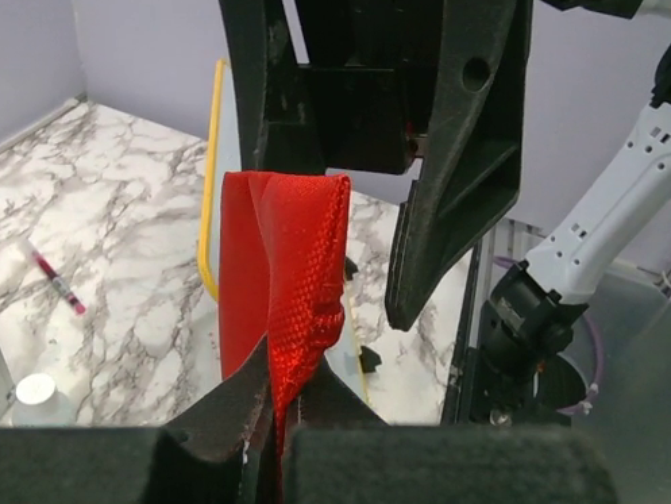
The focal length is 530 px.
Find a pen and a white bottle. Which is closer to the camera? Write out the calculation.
Pen: pixel (58, 283), depth ≈ 61.9 cm
White bottle: pixel (43, 406), depth ≈ 41.2 cm
Depths: 41.2 < 61.9
Closer to the camera: white bottle
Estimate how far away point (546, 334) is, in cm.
54.6
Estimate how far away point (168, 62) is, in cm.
88.1
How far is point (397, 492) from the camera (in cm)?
3.1
